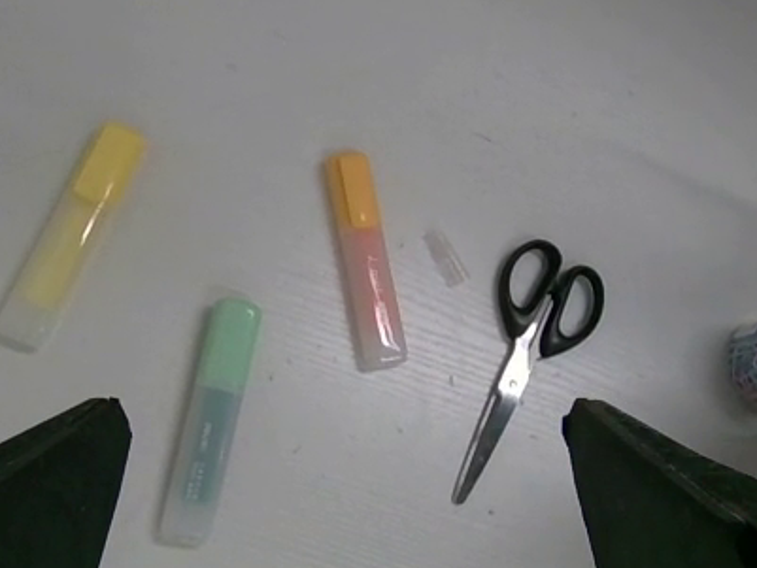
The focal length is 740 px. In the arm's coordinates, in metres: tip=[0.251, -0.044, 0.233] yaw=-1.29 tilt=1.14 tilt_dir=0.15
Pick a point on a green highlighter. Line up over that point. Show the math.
Green highlighter: at (210, 419)
Going straight down, the gripper lands at: (232, 470)
Gap right in the image ~ -0.012 m
Gap up in the image ~ 0.023 m
Image right, in the arm's axes = (cos(yaw), sin(yaw)) = (cos(-1.29), sin(-1.29)) = (0.277, -0.961)
Image up, in the arm's axes = (-sin(yaw), cos(yaw)) = (0.961, 0.277)
Move = gap right * image right + gap up * image up = -0.012 * (0.277, -0.961) + 0.023 * (0.961, 0.277) = (0.019, 0.018) m
Goal = tip + move = (0.251, -0.044) + (0.019, 0.018) = (0.270, -0.026) m
Length of the move = sqrt(0.019**2 + 0.018**2) = 0.026 m
Lined up before moving (within 0.02 m)? 0.026 >= 0.02, so no
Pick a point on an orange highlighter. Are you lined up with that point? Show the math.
Orange highlighter: at (367, 261)
Going straight down, the gripper lands at: (232, 470)
Gap right in the image ~ 0.065 m
Gap up in the image ~ 0.108 m
Image right, in the arm's axes = (cos(yaw), sin(yaw)) = (cos(-1.29), sin(-1.29)) = (0.277, -0.961)
Image up, in the arm's axes = (-sin(yaw), cos(yaw)) = (0.961, 0.277)
Move = gap right * image right + gap up * image up = 0.065 * (0.277, -0.961) + 0.108 * (0.961, 0.277) = (0.122, -0.033) m
Goal = tip + move = (0.251, -0.044) + (0.122, -0.033) = (0.373, -0.077) m
Length of the move = sqrt(0.122**2 + (-0.033)**2) = 0.126 m
Lined up (within 0.02 m)? 0.126 >= 0.02, so no
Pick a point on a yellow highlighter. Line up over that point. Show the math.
Yellow highlighter: at (68, 238)
Going straight down, the gripper lands at: (232, 470)
Gap right in the image ~ -0.083 m
Gap up in the image ~ 0.107 m
Image right, in the arm's axes = (cos(yaw), sin(yaw)) = (cos(-1.29), sin(-1.29)) = (0.277, -0.961)
Image up, in the arm's axes = (-sin(yaw), cos(yaw)) = (0.961, 0.277)
Move = gap right * image right + gap up * image up = -0.083 * (0.277, -0.961) + 0.107 * (0.961, 0.277) = (0.080, 0.109) m
Goal = tip + move = (0.251, -0.044) + (0.080, 0.109) = (0.331, 0.065) m
Length of the move = sqrt(0.080**2 + 0.109**2) = 0.135 m
Lined up before moving (within 0.02 m)? 0.135 >= 0.02, so no
